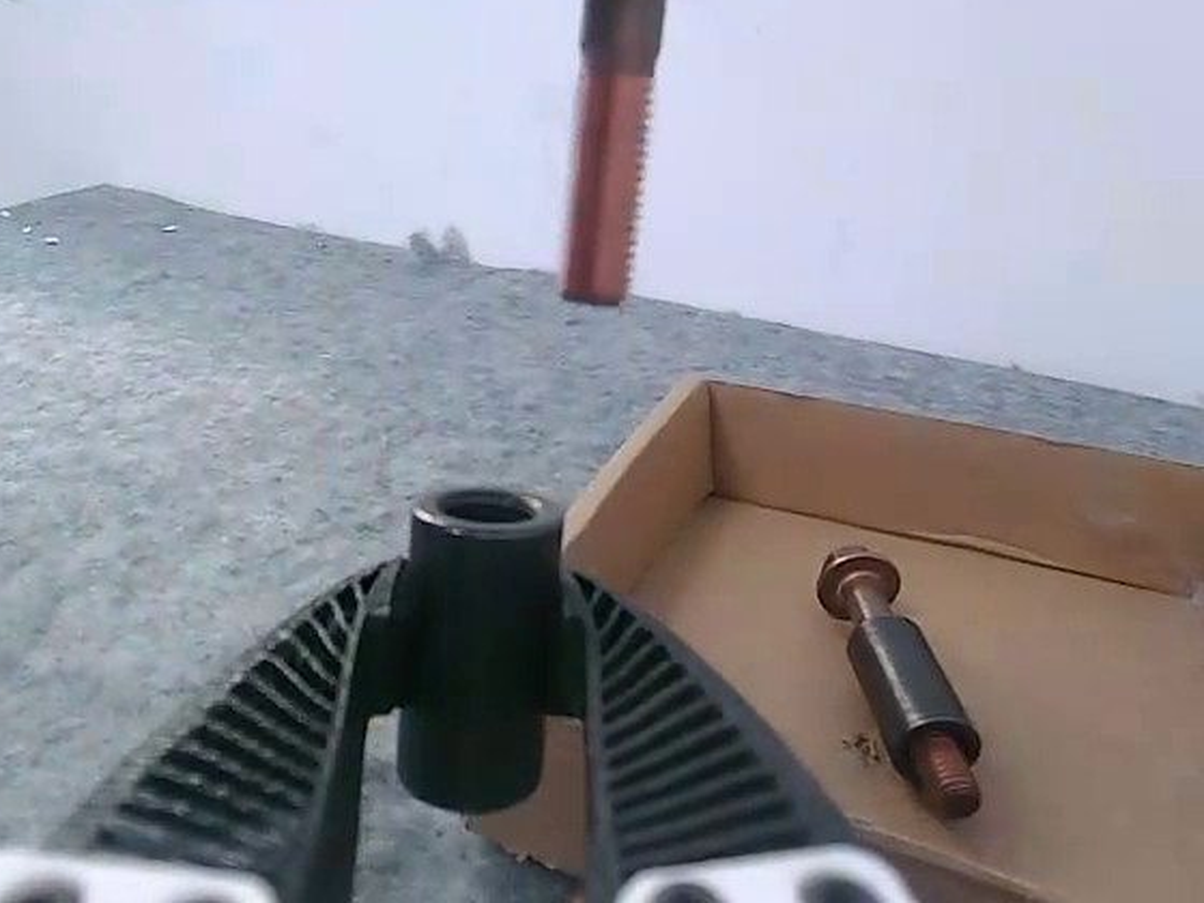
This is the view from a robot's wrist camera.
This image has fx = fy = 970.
| width of the upright sleeve | 0.019 m. |
| the upright sleeve actual length | 0.039 m. |
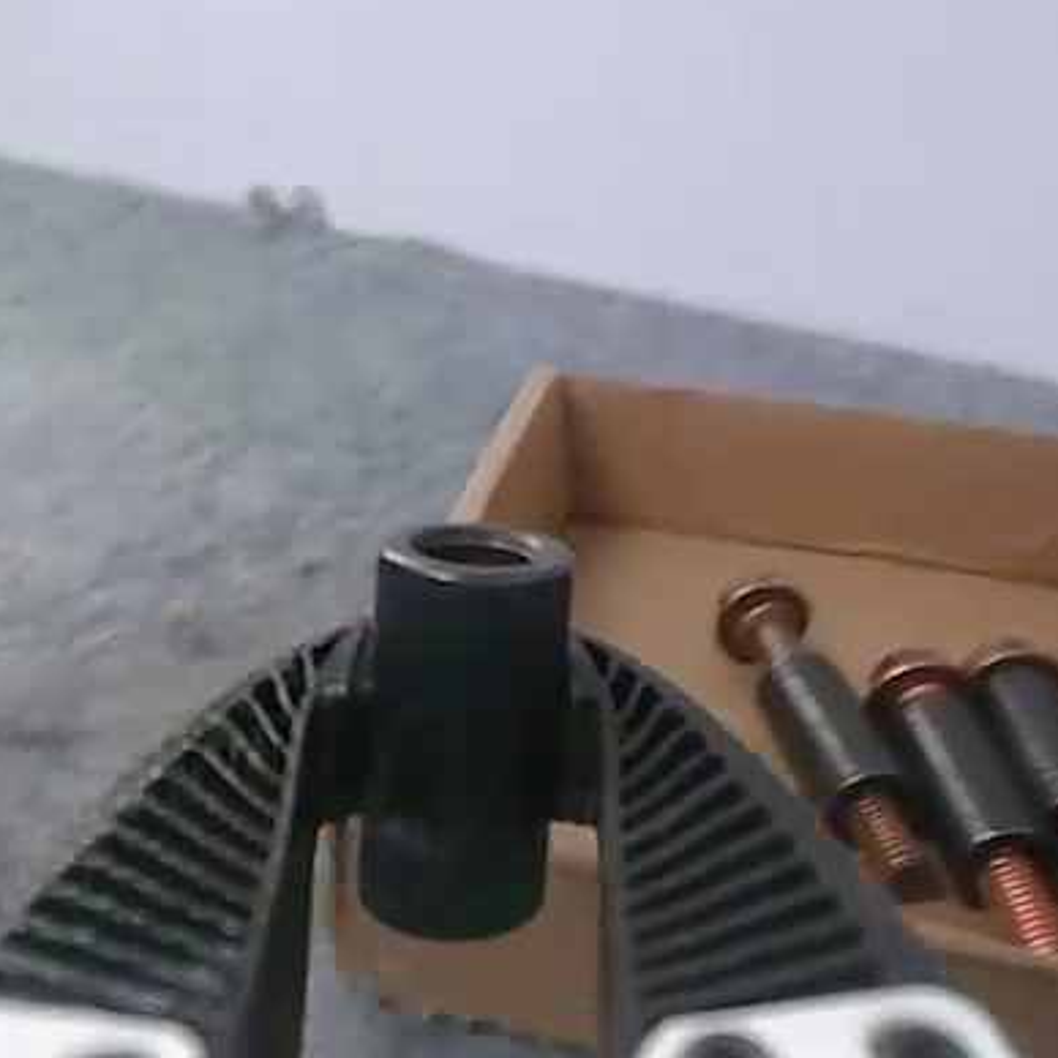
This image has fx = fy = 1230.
| width of the black sleeve | 0.019 m. |
| the black sleeve actual length | 0.038 m. |
